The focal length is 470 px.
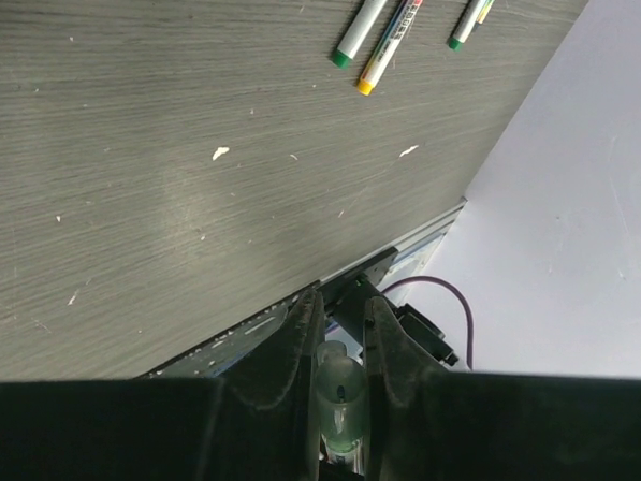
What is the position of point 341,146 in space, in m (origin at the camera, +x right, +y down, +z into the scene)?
(0.016, -0.068, 0.338)

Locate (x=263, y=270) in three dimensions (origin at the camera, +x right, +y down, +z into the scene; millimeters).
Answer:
(-45, 24, 381)

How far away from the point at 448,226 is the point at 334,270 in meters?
0.339

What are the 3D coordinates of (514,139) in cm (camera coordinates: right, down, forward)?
(28.4, -14.8, 66.0)

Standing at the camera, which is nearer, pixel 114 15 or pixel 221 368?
pixel 114 15

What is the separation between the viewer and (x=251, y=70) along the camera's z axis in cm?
22.6

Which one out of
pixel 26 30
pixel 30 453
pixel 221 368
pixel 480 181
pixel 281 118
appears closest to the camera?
pixel 30 453

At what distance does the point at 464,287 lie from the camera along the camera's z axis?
0.809 metres

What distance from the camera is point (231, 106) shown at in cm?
23.3

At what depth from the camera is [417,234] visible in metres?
0.666

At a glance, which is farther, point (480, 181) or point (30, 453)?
point (480, 181)

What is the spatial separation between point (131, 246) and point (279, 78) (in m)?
0.117

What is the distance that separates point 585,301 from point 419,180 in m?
0.371

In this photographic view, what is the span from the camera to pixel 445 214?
71.0 centimetres

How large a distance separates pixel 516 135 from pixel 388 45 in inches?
17.74

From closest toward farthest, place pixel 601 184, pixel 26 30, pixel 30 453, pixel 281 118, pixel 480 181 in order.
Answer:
pixel 30 453, pixel 26 30, pixel 281 118, pixel 601 184, pixel 480 181

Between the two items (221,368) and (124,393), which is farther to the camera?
(221,368)

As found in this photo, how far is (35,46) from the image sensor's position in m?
0.153

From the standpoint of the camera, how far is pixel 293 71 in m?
0.248

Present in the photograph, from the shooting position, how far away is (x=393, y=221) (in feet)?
1.782

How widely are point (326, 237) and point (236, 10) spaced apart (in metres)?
0.257

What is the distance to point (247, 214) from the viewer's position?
30.9 centimetres

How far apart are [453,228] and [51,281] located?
2.178 feet
